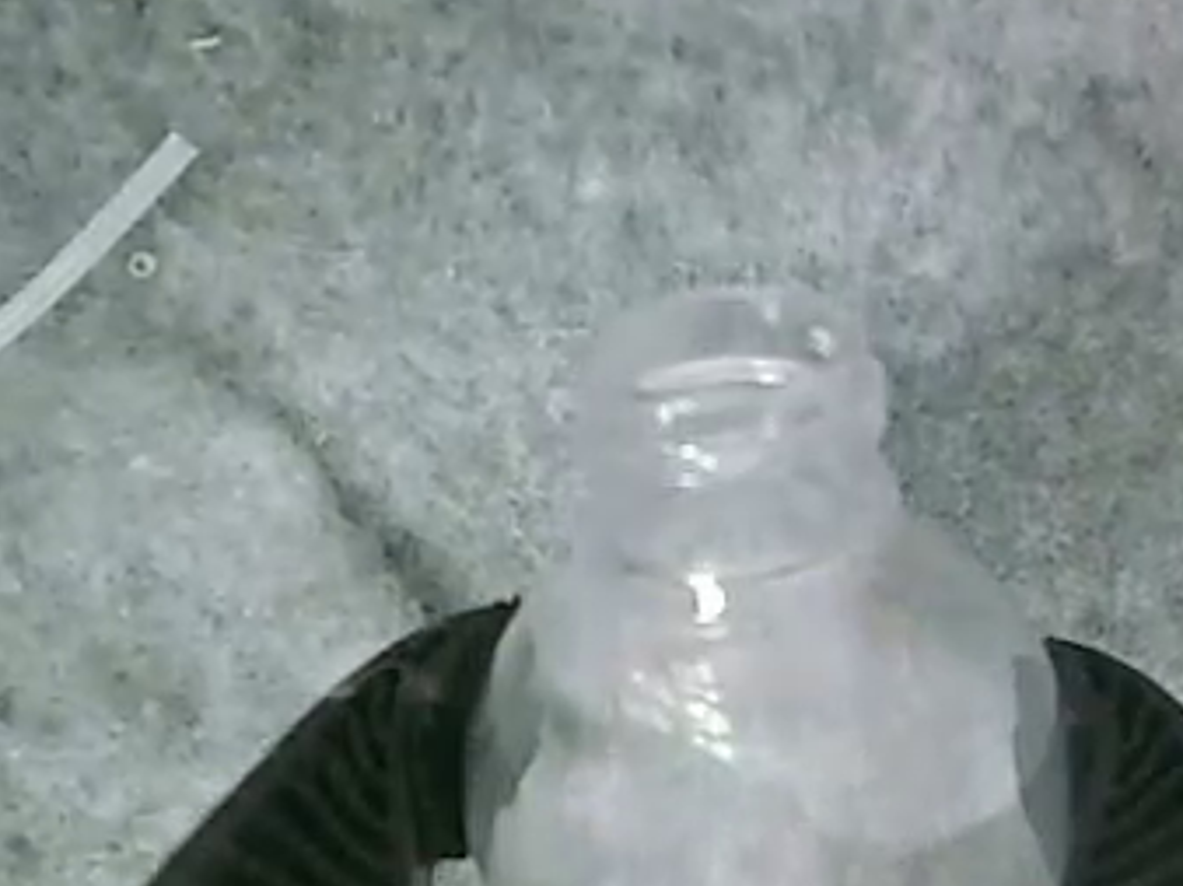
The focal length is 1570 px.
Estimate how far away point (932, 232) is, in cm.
16.9
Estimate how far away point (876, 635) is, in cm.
11.9
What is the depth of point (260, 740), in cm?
17.5
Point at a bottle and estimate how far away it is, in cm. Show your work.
Location: (768, 775)
Edges: (470, 773), (1062, 773)
Size in the image = 1062 − 470 = 592 px
True size ≈ 4.4 cm
Depth = focal length × true size / size in the image = 1570 × 4.4 / 592 = 11.7 cm
